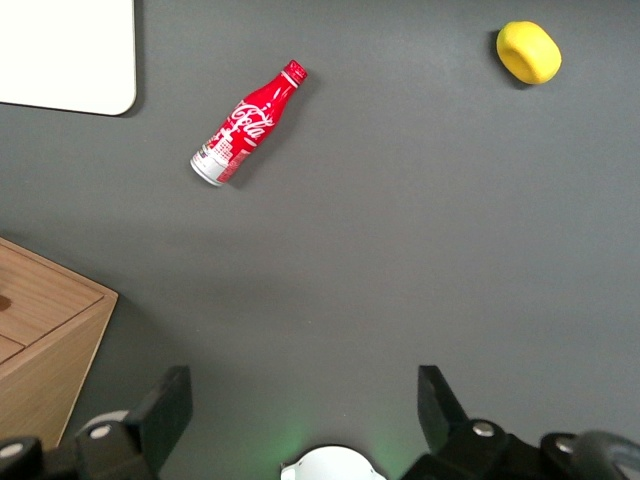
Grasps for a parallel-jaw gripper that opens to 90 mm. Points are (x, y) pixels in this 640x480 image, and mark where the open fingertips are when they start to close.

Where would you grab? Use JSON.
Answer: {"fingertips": [[232, 102], [273, 142]]}

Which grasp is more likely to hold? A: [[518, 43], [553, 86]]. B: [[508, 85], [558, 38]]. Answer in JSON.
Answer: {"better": "B", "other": "finger_hits_object"}

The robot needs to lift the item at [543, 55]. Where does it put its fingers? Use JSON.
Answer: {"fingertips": [[498, 74], [548, 29]]}

